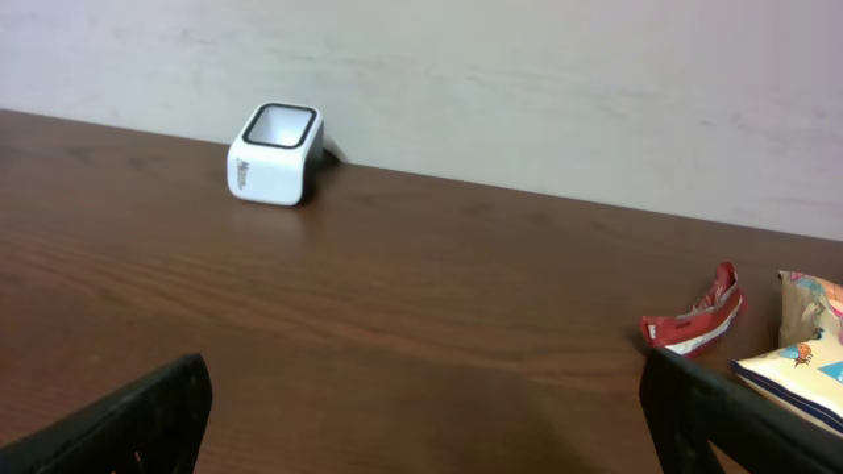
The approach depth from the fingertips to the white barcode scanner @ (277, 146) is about 0.40 m.
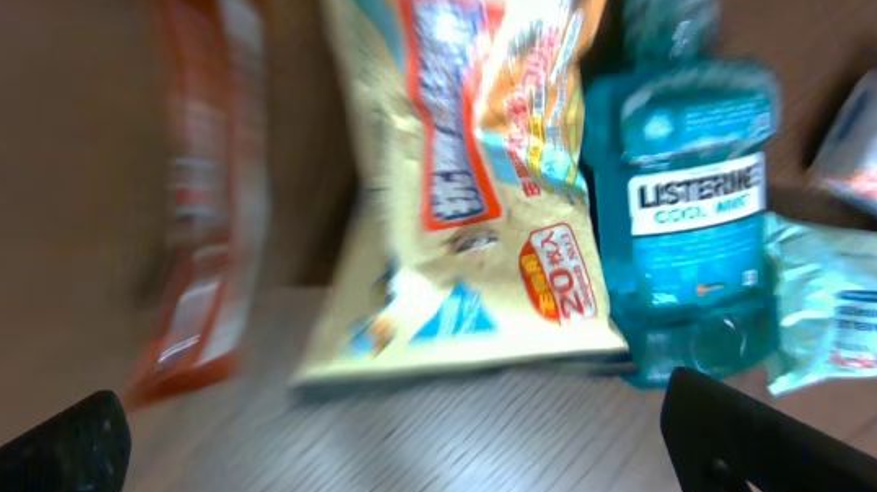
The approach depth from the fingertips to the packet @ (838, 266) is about 0.13 m.
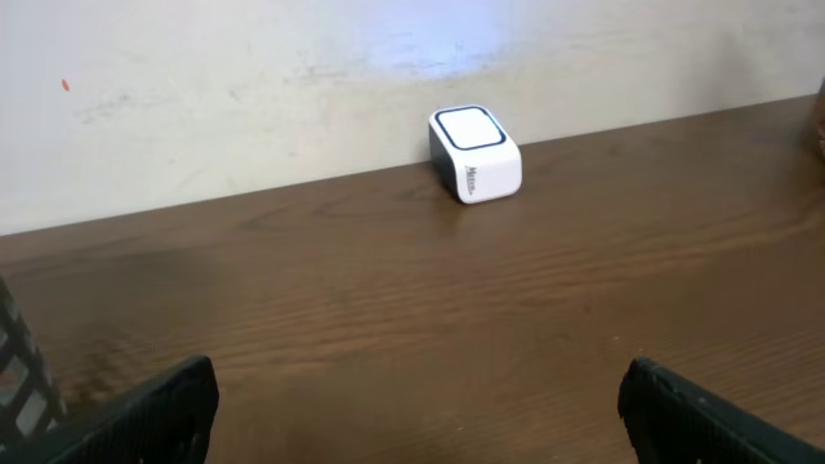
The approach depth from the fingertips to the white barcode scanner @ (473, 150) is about 0.42 m.
